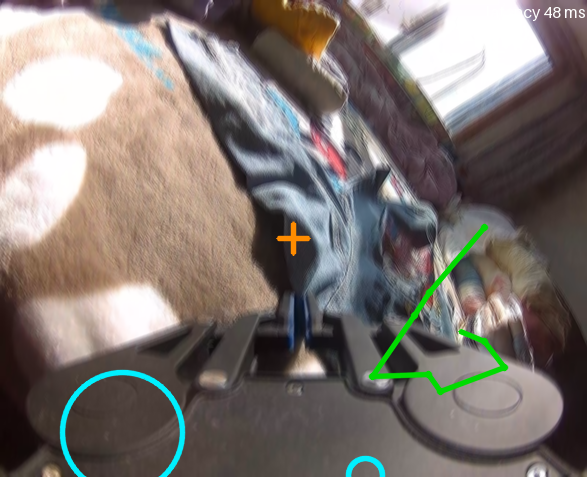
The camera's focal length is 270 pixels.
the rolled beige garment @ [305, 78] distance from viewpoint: 41.9 cm
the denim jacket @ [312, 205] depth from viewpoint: 20.1 cm
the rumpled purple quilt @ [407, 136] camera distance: 148.0 cm
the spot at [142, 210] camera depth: 10.7 cm
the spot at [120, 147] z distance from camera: 10.8 cm
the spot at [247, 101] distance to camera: 24.2 cm
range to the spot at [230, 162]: 17.8 cm
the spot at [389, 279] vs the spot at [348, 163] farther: the spot at [348, 163]
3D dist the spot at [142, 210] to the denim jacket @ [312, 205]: 12.4 cm
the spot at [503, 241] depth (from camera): 91.6 cm
